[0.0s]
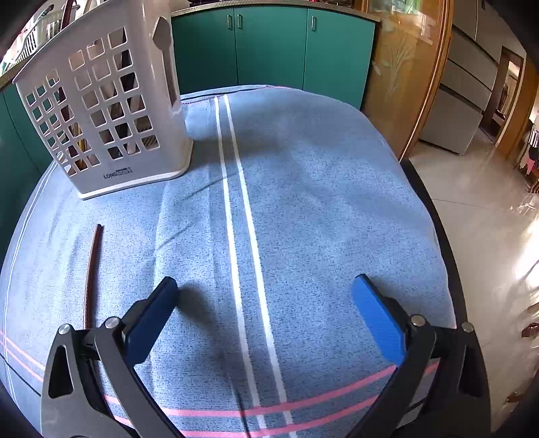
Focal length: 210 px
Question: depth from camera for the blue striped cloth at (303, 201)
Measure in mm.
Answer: 143

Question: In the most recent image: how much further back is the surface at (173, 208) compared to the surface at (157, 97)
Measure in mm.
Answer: 34

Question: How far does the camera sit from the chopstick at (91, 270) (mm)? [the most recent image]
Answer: 108

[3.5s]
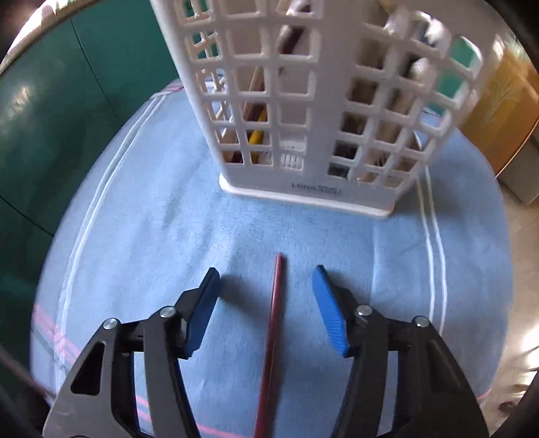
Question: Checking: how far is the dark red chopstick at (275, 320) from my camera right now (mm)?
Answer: 115

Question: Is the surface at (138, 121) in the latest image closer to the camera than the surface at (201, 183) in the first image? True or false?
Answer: False

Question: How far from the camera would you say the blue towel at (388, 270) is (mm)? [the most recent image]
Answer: 124

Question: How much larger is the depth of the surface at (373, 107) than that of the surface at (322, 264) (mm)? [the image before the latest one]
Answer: 918

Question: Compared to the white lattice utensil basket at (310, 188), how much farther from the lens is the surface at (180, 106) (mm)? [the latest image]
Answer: 96

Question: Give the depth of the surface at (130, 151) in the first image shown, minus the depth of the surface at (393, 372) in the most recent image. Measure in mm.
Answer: 40

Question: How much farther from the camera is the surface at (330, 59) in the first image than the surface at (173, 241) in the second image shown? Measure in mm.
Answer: 815

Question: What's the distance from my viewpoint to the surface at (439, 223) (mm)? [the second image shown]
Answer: 133

